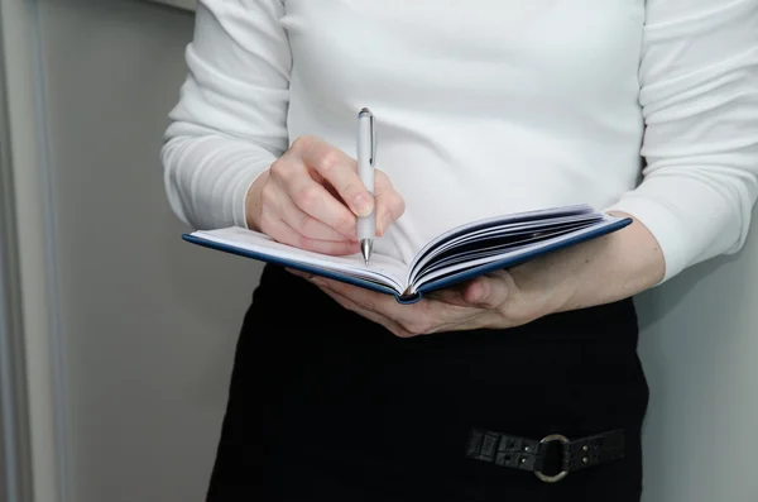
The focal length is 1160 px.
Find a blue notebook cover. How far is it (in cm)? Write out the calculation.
Pixel: (428, 286)
Opposite edges: (186, 240), (629, 221)
Apparent size = √((629 - 186)² + (240 - 221)²) = 443 px
Physical size ≈ 28.8 cm
Depth = focal length × physical size / apparent size = 1160 × 28.8 / 443 = 75.4 cm
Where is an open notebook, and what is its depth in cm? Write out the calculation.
Pixel: (436, 254)
Opposite edges: (186, 239), (629, 220)
Apparent size = √((629 - 186)² + (239 - 220)²) = 443 px
Physical size ≈ 29.4 cm
Depth = focal length × physical size / apparent size = 1160 × 29.4 / 443 = 77.0 cm
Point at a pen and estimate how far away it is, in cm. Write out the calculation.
Pixel: (366, 178)
Opposite edges: (365, 108), (366, 264)
Apparent size = √((366 - 365)² + (264 - 108)²) = 156 px
Physical size ≈ 11.7 cm
Depth = focal length × physical size / apparent size = 1160 × 11.7 / 156 = 87.0 cm
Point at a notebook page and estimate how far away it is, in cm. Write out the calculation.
Pixel: (313, 259)
Opposite edges: (195, 232), (404, 275)
Apparent size = √((404 - 195)² + (275 - 232)²) = 213 px
Physical size ≈ 14.6 cm
Depth = focal length × physical size / apparent size = 1160 × 14.6 / 213 = 79.5 cm
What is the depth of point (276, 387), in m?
1.02
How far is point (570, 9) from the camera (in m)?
0.96
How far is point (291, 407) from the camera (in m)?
1.00
